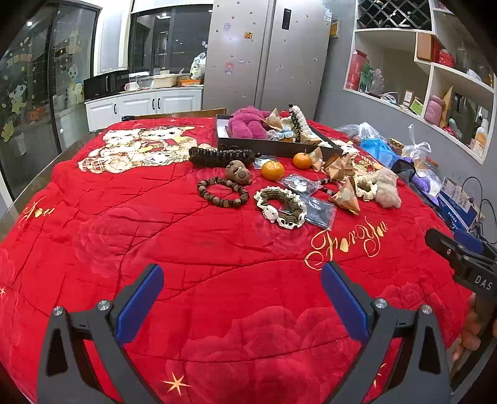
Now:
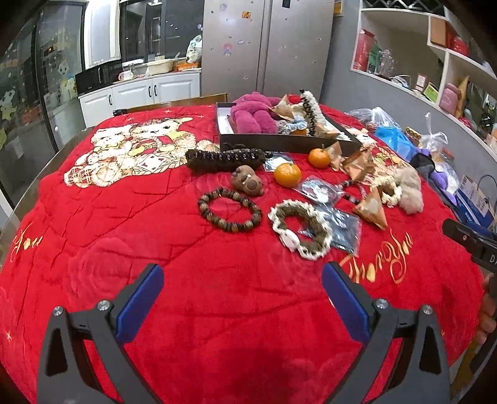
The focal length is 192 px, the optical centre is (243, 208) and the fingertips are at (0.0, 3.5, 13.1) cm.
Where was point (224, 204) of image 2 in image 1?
[218, 189]
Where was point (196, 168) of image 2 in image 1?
[197, 162]
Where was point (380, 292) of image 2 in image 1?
[353, 262]
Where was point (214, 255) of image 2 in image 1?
[208, 222]
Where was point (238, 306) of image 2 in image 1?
[225, 258]
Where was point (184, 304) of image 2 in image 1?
[179, 255]
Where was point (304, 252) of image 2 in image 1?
[282, 222]
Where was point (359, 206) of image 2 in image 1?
[334, 196]
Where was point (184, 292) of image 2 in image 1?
[181, 246]
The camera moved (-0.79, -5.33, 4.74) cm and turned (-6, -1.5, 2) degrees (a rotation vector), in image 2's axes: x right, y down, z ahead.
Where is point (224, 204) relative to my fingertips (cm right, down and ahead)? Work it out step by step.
In image 1: (218, 189)
Lens distortion: small
With the camera's turn undone = (218, 189) rotated by (6, 1.5, -2) degrees = (222, 169)
Shift in y = 169 - 204 = -35 px
Pixels from centre = 169 - 208 = -39 px
Depth = (focal length · move down - pixels from centre · move ahead) / shift = (192 · (-5.33) - (-39) · 4.74) / (-35) = (-1023.36 - (-184.86)) / (-35) = -838.5 / (-35) = 24.0 cm
Right of the camera ≈ -2.5 cm
Down from the camera ≈ -0.4 cm
Offset = (right, down, depth) - fingertips = (-2.5, -0.4, 24.0) - (0.0, 3.5, 13.1) = (-2.5, -3.9, 10.9) cm
Between the fingers? no
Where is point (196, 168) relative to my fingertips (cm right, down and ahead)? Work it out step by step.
In image 1: (197, 162)
Lens distortion: small
With the camera's turn undone = (197, 162) rotated by (6, 1.5, -2) degrees = (199, 142)
Shift in y = 142 - 168 = -26 px
Pixels from centre = 142 - 208 = -66 px
Depth = (focal length · move down - pixels from centre · move ahead) / shift = (192 · (-5.33) - (-66) · 4.74) / (-26) = (-1023.36 - (-312.84)) / (-26) = -710.52 / (-26) = 27.3 cm
Right of the camera ≈ -7.0 cm
Down from the camera ≈ -5.8 cm
Offset = (right, down, depth) - fingertips = (-7.0, -5.8, 27.3) - (0.0, 3.5, 13.1) = (-7.0, -9.3, 14.2) cm
Between the fingers? no
